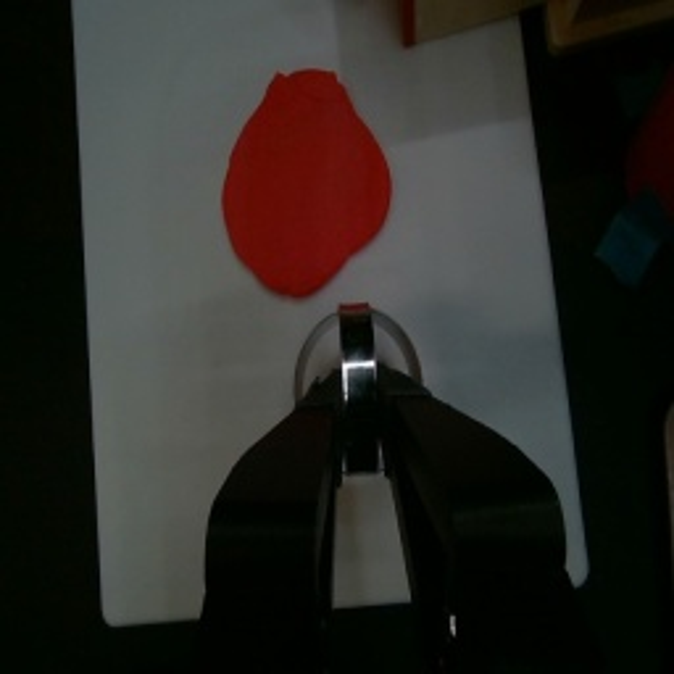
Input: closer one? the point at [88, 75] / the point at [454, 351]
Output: the point at [454, 351]
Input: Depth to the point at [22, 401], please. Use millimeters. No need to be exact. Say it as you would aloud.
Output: two hundred fifty-two millimetres
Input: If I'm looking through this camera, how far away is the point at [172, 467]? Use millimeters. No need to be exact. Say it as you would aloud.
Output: two hundred thirty-four millimetres
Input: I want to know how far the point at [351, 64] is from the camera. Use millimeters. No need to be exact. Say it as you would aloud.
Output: two hundred thirty-three millimetres
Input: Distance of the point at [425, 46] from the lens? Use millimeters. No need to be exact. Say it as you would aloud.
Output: two hundred twenty-eight millimetres
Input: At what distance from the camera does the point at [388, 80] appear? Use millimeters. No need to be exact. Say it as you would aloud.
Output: two hundred twenty-nine millimetres
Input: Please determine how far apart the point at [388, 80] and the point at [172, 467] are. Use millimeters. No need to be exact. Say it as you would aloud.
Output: two hundred four millimetres
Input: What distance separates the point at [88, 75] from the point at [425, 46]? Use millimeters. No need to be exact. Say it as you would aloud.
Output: two hundred eight millimetres
